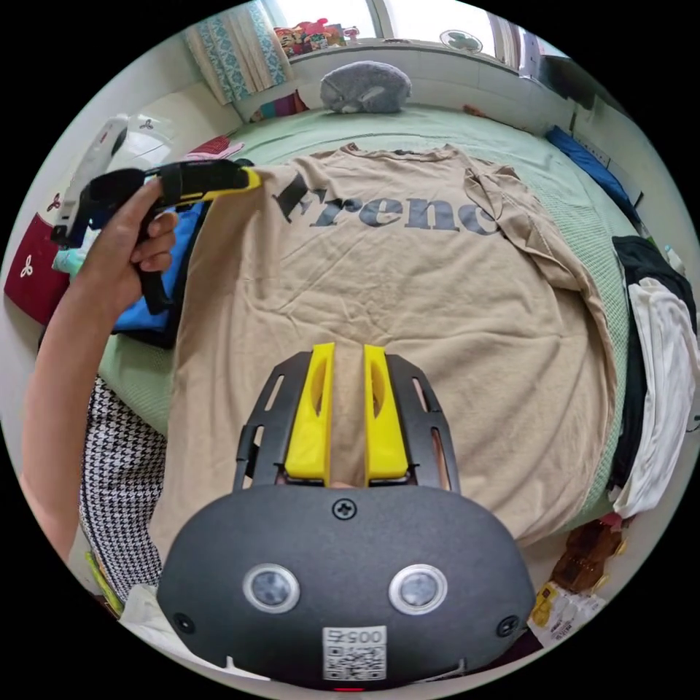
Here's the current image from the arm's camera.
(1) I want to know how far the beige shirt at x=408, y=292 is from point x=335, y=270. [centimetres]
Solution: Roughly 7.9 centimetres.
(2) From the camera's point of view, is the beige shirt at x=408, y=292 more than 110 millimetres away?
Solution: yes
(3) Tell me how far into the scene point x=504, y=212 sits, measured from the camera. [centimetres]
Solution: Somewhere near 17.7 centimetres.
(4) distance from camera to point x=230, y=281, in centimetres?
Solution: Roughly 22.5 centimetres from the viewpoint.
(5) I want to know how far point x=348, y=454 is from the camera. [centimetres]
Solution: Looks like 15.2 centimetres.
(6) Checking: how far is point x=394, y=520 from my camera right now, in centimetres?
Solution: The depth is 4.1 centimetres.
